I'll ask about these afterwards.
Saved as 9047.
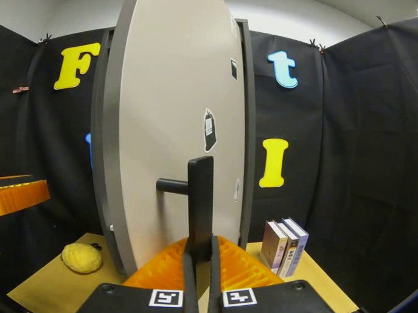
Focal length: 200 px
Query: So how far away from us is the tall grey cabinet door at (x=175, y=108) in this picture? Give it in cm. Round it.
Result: 14 centimetres
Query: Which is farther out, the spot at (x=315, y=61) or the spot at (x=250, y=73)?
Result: the spot at (x=315, y=61)
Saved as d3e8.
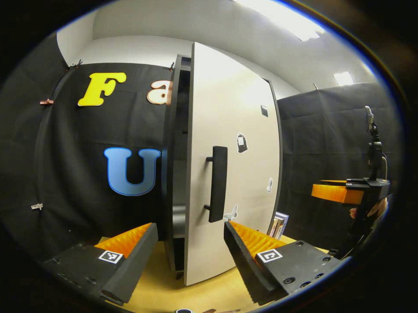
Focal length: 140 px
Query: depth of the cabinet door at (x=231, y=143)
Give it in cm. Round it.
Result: 30 centimetres
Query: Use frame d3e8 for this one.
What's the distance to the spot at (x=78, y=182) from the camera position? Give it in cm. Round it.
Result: 49 centimetres
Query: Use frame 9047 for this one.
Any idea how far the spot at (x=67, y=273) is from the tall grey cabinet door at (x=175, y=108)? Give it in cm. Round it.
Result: 75 centimetres
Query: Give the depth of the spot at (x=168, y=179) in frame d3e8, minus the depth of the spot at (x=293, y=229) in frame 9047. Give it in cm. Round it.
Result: -24 centimetres
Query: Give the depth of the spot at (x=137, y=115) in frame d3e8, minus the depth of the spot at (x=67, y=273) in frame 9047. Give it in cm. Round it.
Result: 26 centimetres
